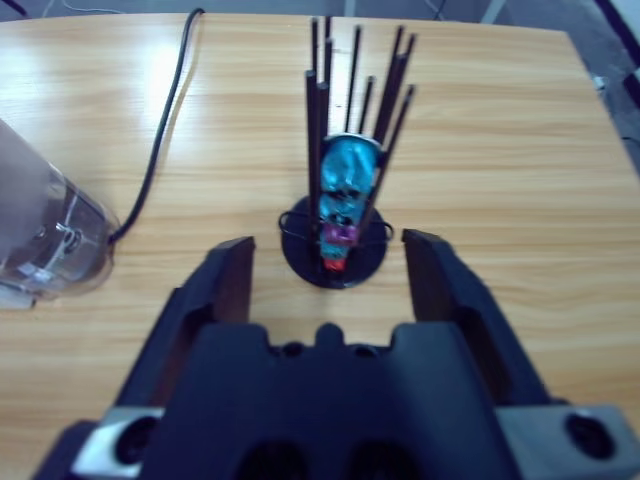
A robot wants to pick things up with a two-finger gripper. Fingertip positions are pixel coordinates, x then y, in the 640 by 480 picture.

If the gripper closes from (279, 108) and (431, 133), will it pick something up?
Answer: Yes

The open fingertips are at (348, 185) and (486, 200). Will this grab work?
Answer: No

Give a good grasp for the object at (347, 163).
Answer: [[287, 110], [423, 139]]

